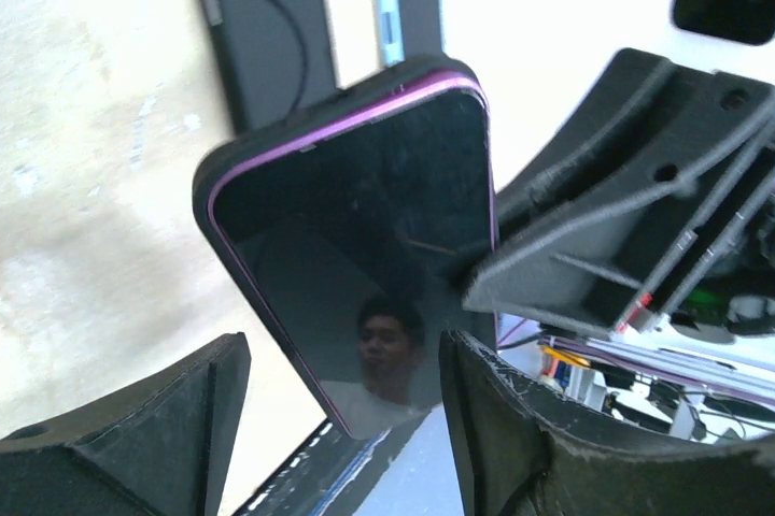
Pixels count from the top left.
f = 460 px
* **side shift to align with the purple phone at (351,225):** Right by 0.3 cm.
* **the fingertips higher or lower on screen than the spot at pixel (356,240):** Lower.
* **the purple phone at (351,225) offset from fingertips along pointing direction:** 0.7 cm.
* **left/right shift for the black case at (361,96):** Right by 0.6 cm.
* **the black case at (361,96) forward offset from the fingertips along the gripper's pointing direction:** 1.5 cm.
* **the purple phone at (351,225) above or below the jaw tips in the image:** Above.
